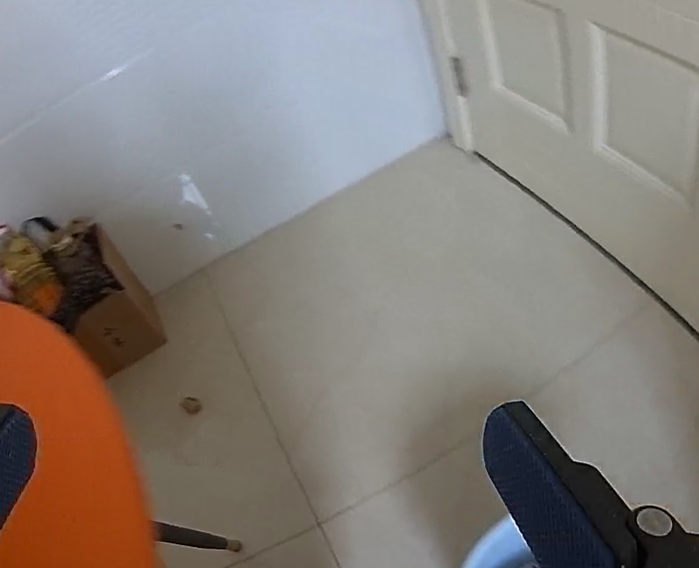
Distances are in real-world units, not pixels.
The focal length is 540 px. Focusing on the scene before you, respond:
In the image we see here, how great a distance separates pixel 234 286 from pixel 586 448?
0.909 metres

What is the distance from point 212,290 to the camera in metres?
1.359

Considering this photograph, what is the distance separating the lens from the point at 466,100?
1.364 m

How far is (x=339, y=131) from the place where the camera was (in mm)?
1393

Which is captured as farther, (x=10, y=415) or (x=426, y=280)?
(x=426, y=280)

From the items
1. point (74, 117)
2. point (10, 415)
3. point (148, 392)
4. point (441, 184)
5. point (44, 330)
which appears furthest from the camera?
point (441, 184)

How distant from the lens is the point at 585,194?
111.5 centimetres

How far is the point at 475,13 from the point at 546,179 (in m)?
0.416

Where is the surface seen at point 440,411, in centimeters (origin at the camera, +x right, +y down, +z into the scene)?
(17.9, 24.2, 101.3)

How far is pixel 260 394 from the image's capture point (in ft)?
3.690

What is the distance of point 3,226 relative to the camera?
3.558 ft

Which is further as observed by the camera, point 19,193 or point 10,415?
point 19,193

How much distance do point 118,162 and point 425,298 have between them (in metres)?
0.763

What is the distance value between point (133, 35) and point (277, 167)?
509mm

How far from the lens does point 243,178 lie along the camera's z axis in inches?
52.71

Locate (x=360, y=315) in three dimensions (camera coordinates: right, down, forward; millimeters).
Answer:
(24, 71, 1208)

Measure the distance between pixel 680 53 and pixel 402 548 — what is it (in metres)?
0.904

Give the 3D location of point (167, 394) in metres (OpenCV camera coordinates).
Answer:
(-0.407, 0.256, 1.169)

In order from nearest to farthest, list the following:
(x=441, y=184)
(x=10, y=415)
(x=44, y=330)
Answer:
(x=10, y=415), (x=44, y=330), (x=441, y=184)

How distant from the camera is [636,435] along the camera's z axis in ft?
2.872

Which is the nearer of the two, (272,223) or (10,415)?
(10,415)

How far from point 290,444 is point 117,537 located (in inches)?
32.44

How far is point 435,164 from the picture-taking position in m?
1.492
